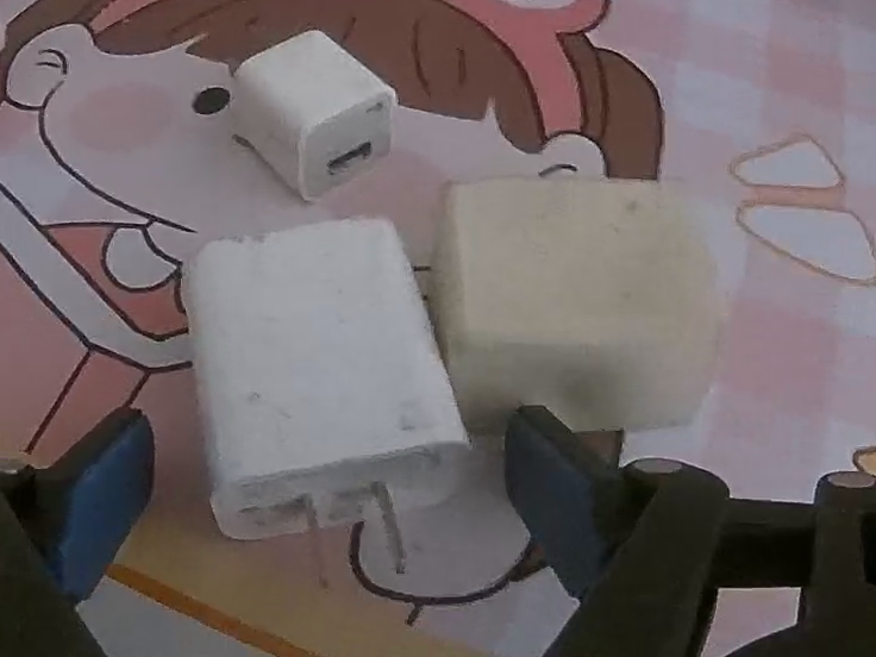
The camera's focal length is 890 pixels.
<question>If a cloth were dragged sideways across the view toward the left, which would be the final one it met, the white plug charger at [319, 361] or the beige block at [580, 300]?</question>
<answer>the white plug charger</answer>
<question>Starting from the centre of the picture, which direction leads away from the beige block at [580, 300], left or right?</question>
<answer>left</answer>
